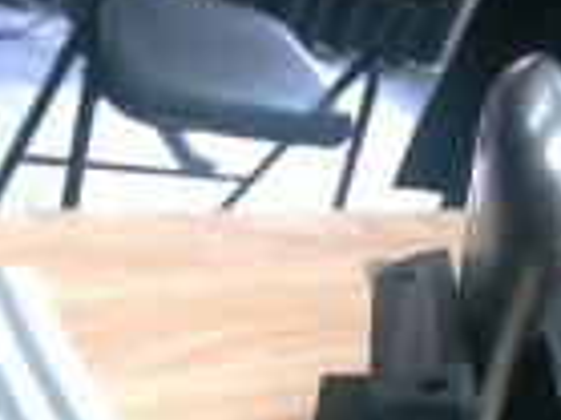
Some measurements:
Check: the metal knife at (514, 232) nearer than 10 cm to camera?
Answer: yes
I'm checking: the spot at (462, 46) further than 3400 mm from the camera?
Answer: no
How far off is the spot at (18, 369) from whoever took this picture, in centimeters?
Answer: The camera is 43 cm from the spot at (18, 369).
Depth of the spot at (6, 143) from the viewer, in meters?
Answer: Depth: 1.76 m.
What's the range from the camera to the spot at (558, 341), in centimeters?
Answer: The camera is 8 cm from the spot at (558, 341).
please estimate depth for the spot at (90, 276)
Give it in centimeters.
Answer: Roughly 51 cm from the viewpoint.
